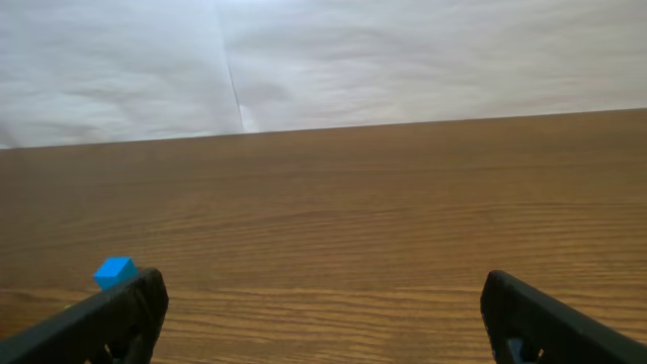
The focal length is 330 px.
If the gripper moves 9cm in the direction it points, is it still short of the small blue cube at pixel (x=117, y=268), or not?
yes
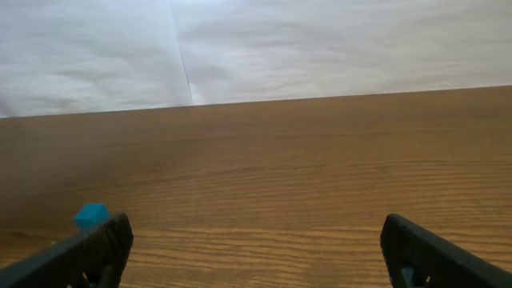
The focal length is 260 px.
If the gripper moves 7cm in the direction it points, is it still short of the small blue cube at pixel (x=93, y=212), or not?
yes
